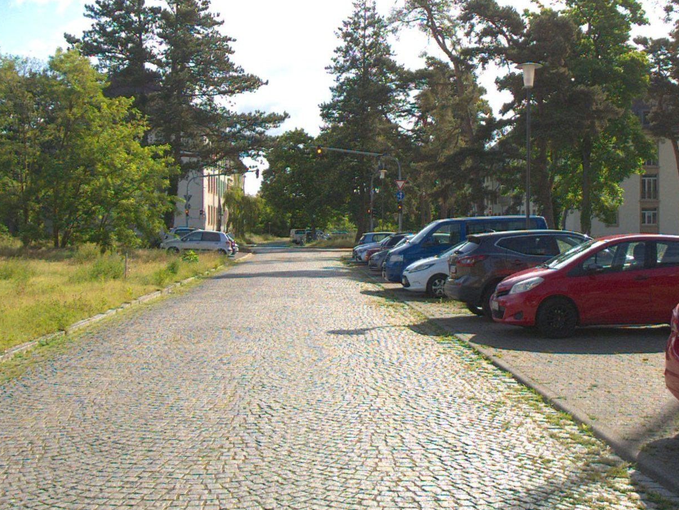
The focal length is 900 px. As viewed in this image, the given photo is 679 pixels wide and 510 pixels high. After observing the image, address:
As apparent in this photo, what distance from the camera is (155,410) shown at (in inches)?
310

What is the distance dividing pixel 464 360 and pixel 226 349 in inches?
125

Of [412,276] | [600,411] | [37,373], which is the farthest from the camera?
[412,276]

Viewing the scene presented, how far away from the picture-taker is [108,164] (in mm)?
45764

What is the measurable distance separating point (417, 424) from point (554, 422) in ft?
4.29

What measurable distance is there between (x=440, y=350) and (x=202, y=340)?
3483 millimetres

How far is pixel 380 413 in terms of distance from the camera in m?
7.76

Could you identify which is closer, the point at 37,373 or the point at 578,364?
the point at 37,373

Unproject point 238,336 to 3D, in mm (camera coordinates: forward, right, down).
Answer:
(13583, -1502, 1162)

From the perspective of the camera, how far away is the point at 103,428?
7.15m

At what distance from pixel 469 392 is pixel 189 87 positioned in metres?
56.1

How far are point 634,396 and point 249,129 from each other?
60882mm

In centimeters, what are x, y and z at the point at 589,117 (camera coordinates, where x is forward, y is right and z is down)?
(4888, 1364, -712)

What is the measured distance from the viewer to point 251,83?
227 ft

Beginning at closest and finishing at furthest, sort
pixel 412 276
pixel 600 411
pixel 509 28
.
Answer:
pixel 600 411 → pixel 412 276 → pixel 509 28

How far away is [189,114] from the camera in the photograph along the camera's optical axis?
218ft

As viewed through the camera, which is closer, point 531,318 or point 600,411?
point 600,411

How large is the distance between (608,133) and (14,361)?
52.4 m

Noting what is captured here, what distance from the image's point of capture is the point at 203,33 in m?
70.6

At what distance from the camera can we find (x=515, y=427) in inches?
294

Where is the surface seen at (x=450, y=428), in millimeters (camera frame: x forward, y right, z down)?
(7225, 881, 1311)

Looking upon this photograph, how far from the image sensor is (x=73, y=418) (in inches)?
301

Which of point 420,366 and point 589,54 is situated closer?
point 420,366
